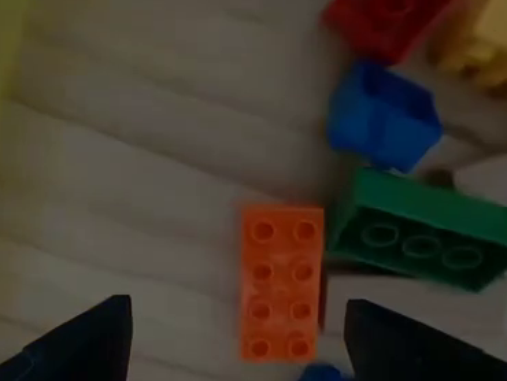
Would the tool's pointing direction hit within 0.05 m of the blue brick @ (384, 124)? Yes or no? no
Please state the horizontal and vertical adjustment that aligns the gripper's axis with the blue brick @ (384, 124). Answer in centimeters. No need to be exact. 5 right; 4 up
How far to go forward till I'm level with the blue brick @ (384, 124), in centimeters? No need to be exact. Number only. 6
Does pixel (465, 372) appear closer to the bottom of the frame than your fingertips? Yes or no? yes
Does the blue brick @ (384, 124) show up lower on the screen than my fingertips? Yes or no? no
